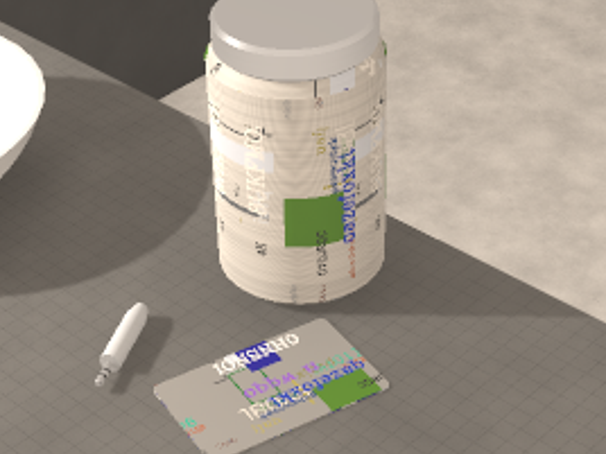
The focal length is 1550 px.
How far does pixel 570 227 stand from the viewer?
2161mm

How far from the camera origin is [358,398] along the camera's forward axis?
0.644 metres

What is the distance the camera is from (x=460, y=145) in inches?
91.85

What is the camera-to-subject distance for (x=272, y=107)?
628 mm

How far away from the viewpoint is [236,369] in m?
0.660

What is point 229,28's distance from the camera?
633mm
